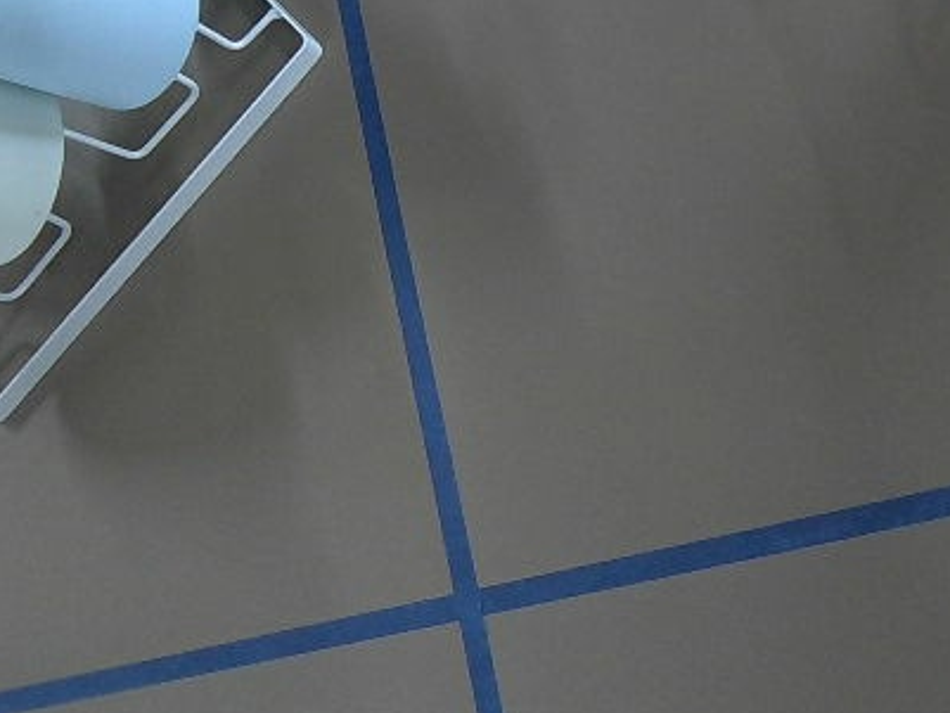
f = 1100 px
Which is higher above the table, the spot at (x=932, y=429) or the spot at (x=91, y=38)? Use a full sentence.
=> Of the spot at (x=932, y=429) and the spot at (x=91, y=38), the spot at (x=91, y=38) is higher.
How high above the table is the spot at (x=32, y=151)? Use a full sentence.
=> Relative to the table, the height of the spot at (x=32, y=151) is 9.8 cm.
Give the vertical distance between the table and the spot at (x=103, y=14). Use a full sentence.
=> Relative to the table, the height of the spot at (x=103, y=14) is 11.4 cm.
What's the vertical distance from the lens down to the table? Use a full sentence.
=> The camera is 40.7 cm above the table.
